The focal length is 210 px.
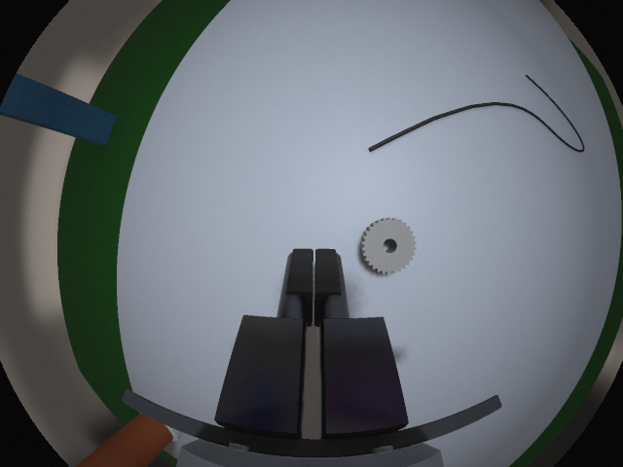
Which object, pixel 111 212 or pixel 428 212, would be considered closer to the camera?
pixel 428 212

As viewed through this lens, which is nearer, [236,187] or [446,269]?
[446,269]

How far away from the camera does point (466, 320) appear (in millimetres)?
137

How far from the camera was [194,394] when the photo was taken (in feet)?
0.611

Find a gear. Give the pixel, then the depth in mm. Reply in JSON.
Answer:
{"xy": [377, 240], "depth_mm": 132}

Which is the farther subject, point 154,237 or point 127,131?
point 127,131

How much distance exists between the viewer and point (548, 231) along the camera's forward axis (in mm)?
118

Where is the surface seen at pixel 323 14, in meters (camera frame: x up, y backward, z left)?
(0.277, -0.159, -0.015)

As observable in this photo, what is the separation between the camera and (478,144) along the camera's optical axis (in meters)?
0.135

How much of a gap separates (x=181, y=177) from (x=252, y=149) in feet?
0.283

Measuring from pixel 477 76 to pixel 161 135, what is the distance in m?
0.378

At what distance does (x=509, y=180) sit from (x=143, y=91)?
2.398 meters

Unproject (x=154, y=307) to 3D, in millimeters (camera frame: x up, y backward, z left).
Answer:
(-91, -193, 191)

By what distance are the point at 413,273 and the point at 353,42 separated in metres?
0.238

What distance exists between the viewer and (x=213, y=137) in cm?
17.8

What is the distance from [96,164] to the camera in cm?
129.4

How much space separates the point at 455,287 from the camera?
0.141 m

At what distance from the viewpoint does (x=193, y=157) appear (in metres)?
0.182
